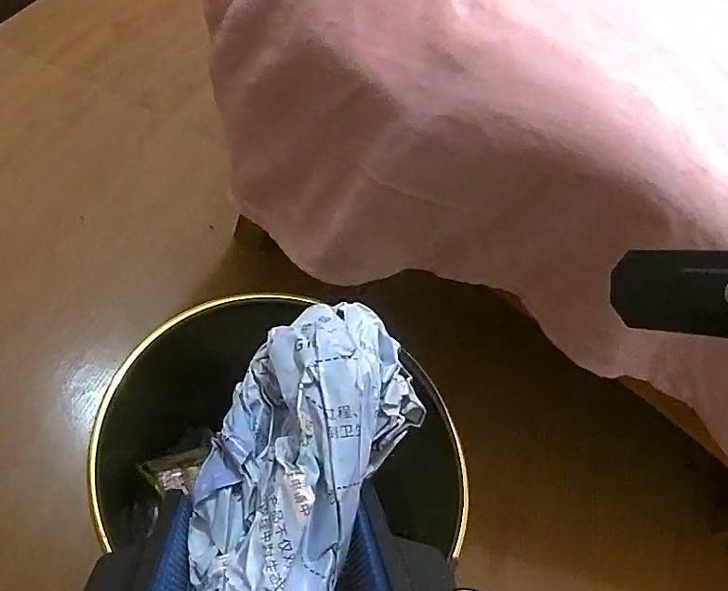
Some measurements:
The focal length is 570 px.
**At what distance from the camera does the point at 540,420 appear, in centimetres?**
I'd estimate 73.9 cm.

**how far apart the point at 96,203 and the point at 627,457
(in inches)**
That's roughly 32.3 in.

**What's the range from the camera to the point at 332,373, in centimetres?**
Looks like 10.9 cm.

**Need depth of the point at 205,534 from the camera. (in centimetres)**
9.9 cm.

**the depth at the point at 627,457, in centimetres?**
77.5 cm.

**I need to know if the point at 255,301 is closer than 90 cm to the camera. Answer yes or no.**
Yes.

